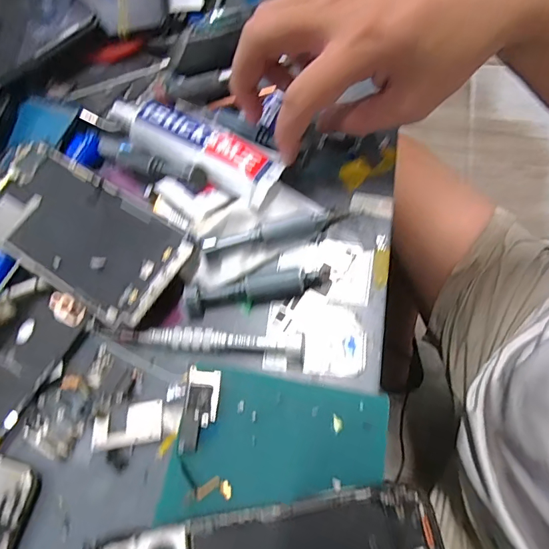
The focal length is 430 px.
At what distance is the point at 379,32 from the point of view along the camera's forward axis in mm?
216

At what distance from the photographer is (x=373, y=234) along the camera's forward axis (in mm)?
285

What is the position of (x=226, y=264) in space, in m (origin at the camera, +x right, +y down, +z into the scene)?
(-0.031, -0.006, 0.276)

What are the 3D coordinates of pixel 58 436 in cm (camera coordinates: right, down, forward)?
(-12.2, 9.1, 24.4)

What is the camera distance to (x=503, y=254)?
516 millimetres

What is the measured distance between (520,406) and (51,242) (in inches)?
14.64

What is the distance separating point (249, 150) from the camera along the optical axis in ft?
0.947

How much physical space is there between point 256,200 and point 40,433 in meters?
0.188

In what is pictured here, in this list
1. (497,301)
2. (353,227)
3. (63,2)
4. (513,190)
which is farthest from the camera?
(513,190)

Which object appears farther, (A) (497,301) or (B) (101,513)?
(A) (497,301)

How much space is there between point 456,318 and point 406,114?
35.2 centimetres

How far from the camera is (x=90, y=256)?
0.884 ft

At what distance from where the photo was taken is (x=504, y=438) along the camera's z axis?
0.354m

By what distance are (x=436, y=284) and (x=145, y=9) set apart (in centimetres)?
46.8

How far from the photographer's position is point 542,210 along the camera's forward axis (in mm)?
1074

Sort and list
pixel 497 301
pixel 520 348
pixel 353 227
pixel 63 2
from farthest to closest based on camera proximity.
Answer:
pixel 497 301
pixel 520 348
pixel 63 2
pixel 353 227

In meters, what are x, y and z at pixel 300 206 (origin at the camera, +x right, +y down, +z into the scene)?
(0.018, -0.045, 0.289)

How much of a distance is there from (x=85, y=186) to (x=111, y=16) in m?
0.168

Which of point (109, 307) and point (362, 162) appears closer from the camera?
point (109, 307)

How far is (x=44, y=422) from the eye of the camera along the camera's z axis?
24.8cm

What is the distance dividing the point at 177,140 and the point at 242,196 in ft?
0.201

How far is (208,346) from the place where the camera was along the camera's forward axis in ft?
0.833

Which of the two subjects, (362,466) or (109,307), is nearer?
(362,466)
